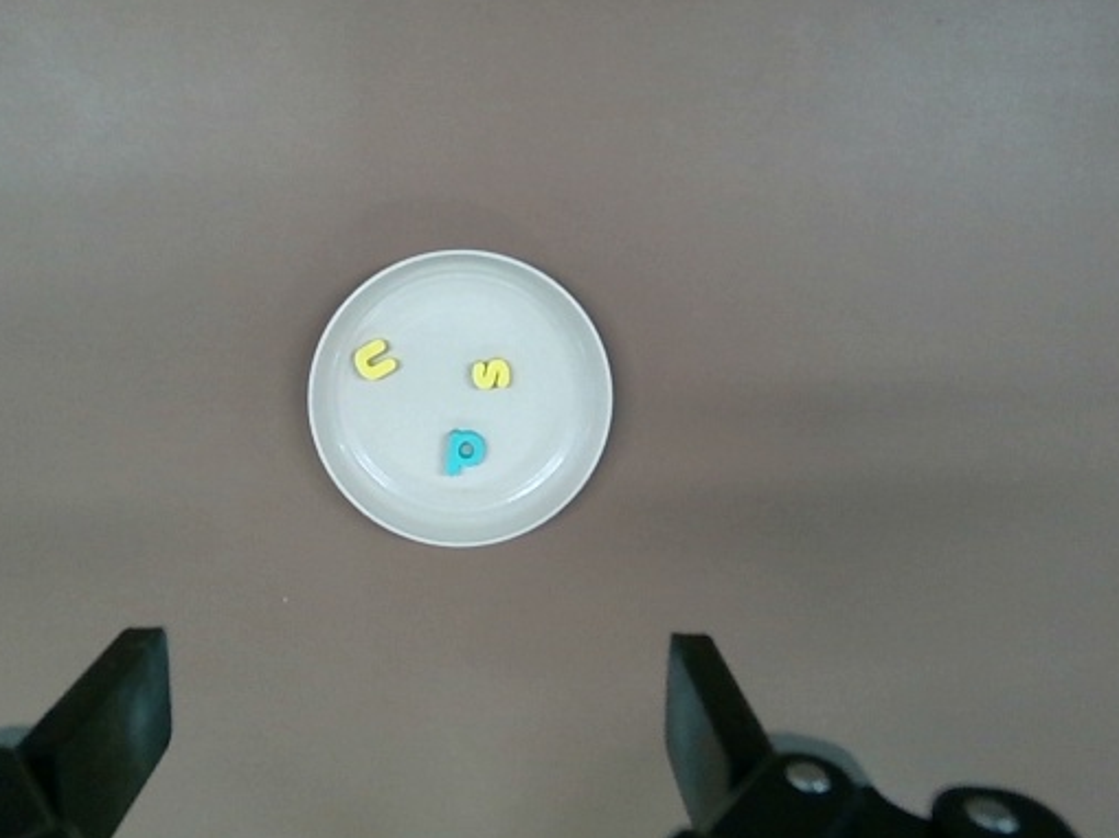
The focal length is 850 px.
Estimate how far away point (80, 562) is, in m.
0.592
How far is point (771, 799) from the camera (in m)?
0.101
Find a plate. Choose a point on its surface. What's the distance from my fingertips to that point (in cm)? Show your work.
Where the fingertips would meet: at (425, 652), depth ≈ 16.4 cm
Plate: at (459, 400), depth ≈ 57.1 cm
Ahead = object depth - fingertip depth = 57.1 - 16.4 = 40.7 cm
Right of the fingertips ≈ -0.4 cm
Down from the fingertips ≈ -2.2 cm
Total distance = sqrt(ahead^2 + right^2 + down^2) = sqrt(40.7^2 + (-0.4)^2 + (-2.2)^2) = 40.8 cm
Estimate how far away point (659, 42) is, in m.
0.544
